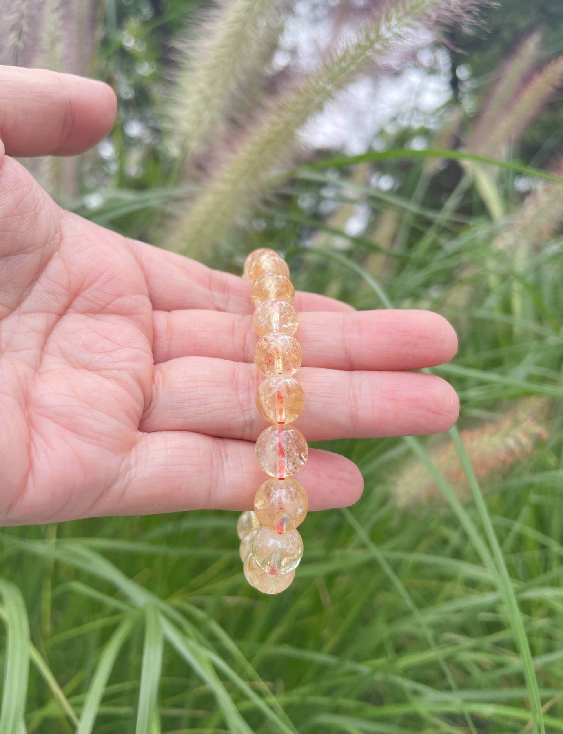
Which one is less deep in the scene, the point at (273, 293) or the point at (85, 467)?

The nearer one is the point at (85, 467).

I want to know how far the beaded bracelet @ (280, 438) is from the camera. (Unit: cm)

15.9 centimetres, roughly.

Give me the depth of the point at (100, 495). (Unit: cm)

About 15.6 centimetres.

